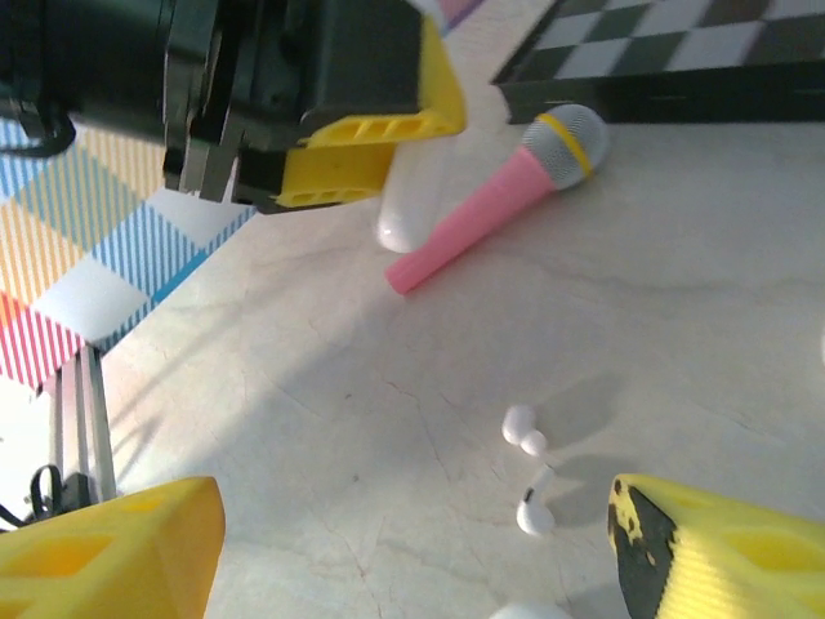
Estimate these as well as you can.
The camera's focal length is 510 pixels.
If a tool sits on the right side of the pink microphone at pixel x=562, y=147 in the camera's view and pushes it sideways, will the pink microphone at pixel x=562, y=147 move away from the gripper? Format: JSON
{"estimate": "no"}
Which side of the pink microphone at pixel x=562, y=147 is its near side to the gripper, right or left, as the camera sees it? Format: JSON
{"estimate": "left"}
